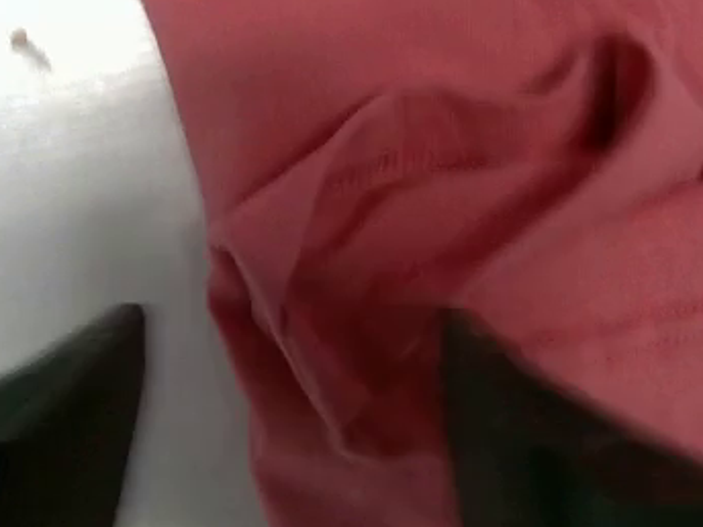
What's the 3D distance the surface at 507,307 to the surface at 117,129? 100 mm
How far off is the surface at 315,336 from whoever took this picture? 181 mm
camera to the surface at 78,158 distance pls 173 mm
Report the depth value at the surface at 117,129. 173 mm
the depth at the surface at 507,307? 195 mm
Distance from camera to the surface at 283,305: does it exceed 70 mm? Yes
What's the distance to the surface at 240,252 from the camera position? 174 mm
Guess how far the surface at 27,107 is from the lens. 168 mm
